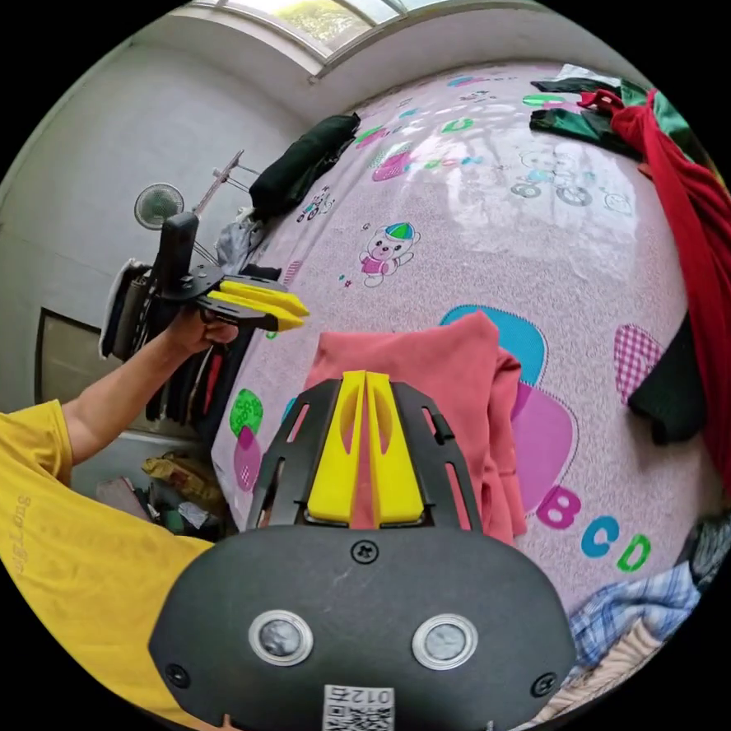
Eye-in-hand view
Compare the spot at column 244, row 319 with the spot at column 228, row 391: which one is closer to the camera?
spot at column 244, row 319
Say which is nearer to the lens: the spot at column 269, row 180 or the spot at column 306, row 482.
spot at column 306, row 482
Please estimate how far the spot at column 306, row 482 lies from the spot at column 174, row 413. Answer in cm. Digits only.
65.8
Which object lies further away from the lens, the spot at column 174, row 413 or the spot at column 541, row 259?
spot at column 174, row 413
What is the depth value of the spot at column 519, row 373? Answer in cm. Digits only.
18.7
What's the spatial distance between the spot at column 519, row 373 and the spot at column 228, row 391? Answer in cm. Digits only.
59.5
